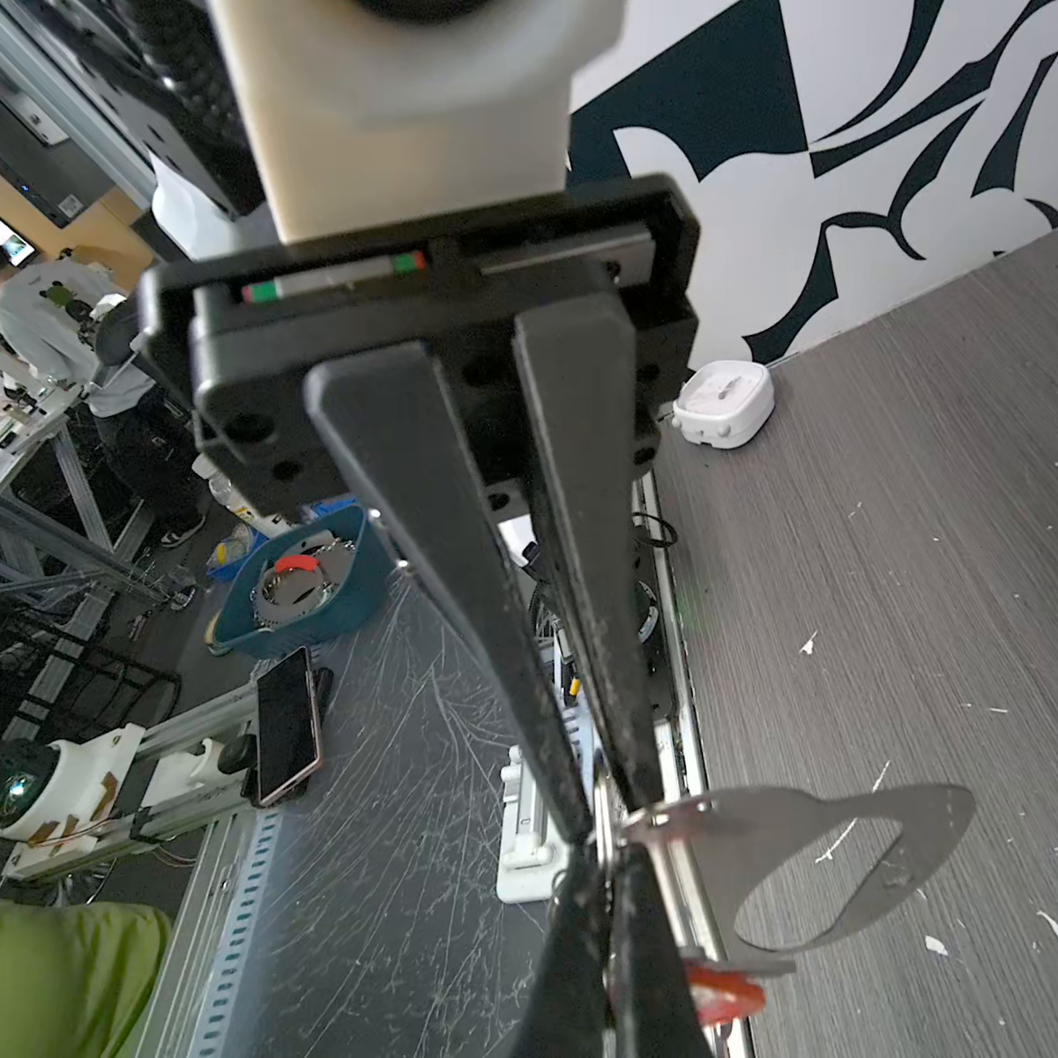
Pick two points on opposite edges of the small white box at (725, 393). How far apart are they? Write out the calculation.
True size ≈ 9.9 cm
Opposite edges: (719, 449), (729, 359)
Size in pixels = √((729 - 719)² + (449 - 359)²) = 91 px
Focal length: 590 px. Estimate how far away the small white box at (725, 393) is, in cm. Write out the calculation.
Depth = focal length · true size / size in pixels = 590 · 9.9 / 91 = 64.2 cm
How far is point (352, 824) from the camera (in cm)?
57.3
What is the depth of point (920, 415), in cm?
53.4
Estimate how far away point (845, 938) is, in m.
0.354
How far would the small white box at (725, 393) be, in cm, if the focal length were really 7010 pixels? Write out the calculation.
Depth = focal length · true size / size in pixels = 7010 · 9.9 / 91 = 762.6 cm
